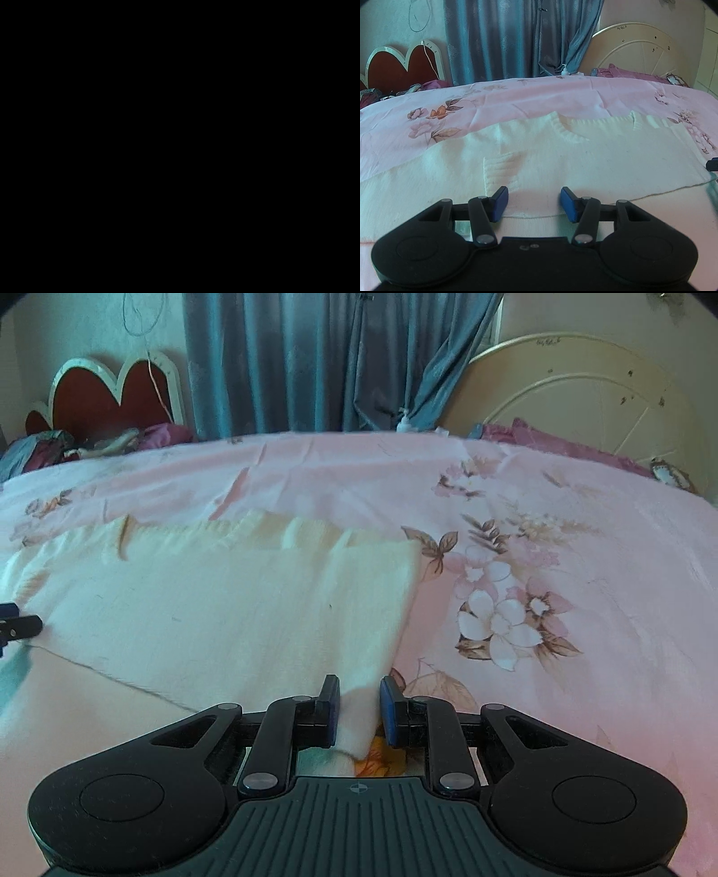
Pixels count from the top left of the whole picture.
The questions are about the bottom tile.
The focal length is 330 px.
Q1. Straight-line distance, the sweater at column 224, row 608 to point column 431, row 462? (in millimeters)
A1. 285 mm

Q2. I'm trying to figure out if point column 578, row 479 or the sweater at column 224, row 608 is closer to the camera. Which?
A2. The sweater at column 224, row 608

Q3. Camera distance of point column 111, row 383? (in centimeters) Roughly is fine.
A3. 111 cm

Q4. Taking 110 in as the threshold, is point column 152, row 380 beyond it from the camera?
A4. No

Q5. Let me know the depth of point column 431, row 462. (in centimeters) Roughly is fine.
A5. 36 cm

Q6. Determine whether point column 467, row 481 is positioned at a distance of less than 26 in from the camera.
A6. Yes

